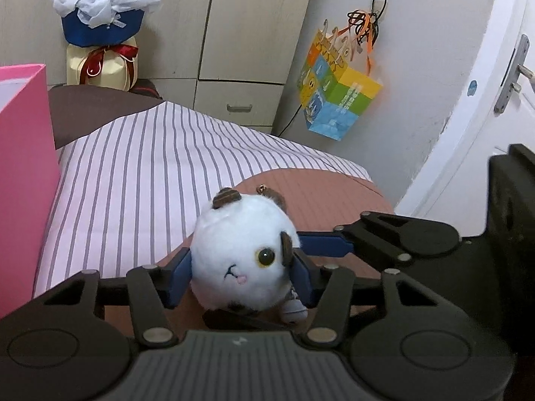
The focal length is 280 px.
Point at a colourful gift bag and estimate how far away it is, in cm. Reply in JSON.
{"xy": [335, 93], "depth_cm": 58.6}
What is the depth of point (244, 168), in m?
0.287
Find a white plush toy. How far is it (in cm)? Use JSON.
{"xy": [246, 237], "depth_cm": 13.3}
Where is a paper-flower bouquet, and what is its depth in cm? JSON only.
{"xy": [102, 0], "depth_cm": 39.8}
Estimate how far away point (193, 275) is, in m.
0.138
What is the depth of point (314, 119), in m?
0.649
